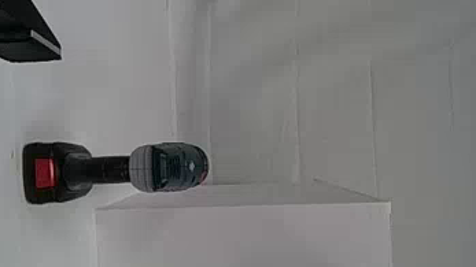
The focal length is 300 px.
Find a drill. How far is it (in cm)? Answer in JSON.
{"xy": [166, 167], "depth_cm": 26.2}
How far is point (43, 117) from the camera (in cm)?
32.8
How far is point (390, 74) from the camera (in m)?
0.918
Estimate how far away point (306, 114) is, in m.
0.952
